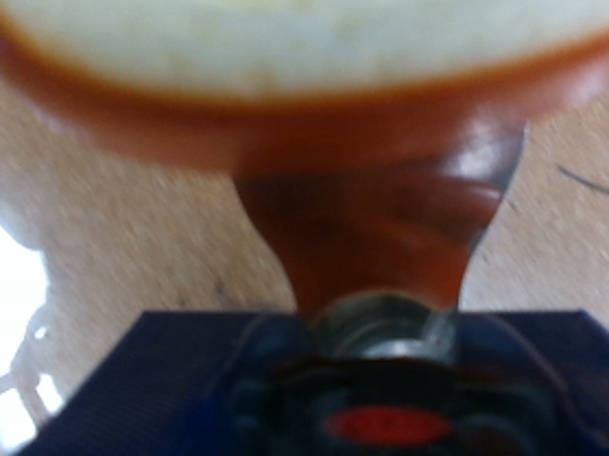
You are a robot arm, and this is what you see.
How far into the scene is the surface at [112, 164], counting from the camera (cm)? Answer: 23.0cm
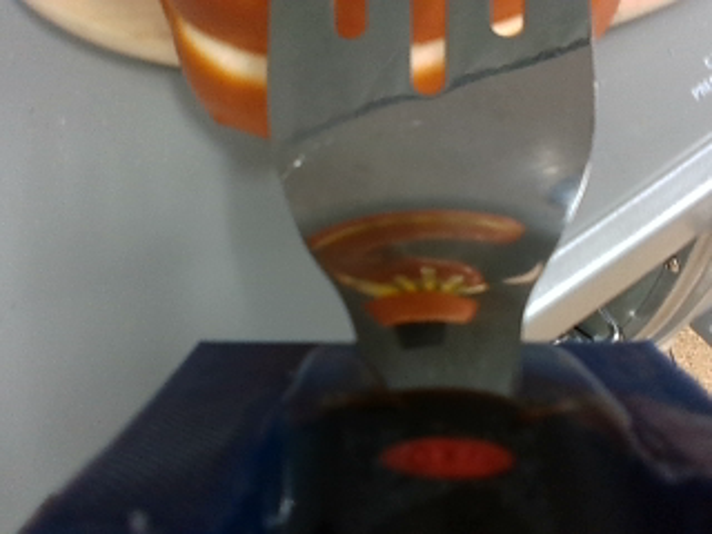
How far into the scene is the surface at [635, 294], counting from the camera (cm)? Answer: 23.8cm
